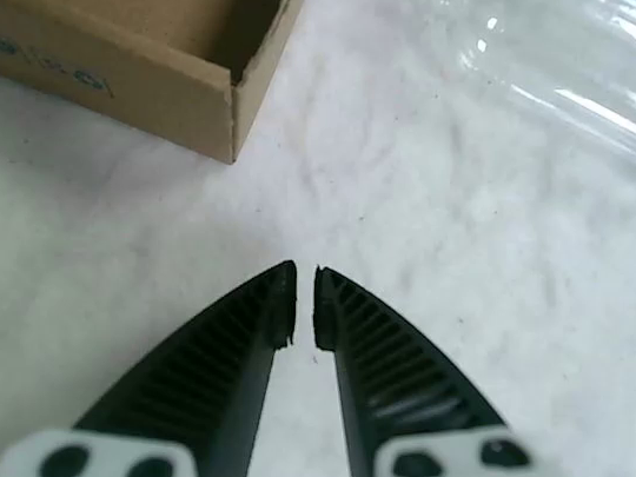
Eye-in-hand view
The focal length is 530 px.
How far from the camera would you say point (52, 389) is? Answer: 15.8 centimetres
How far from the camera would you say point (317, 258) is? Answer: 17.8 centimetres
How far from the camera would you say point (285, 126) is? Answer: 18.9 centimetres
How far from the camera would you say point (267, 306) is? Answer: 12.0 centimetres
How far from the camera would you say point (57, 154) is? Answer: 17.5 centimetres
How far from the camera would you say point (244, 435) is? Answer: 10.2 centimetres
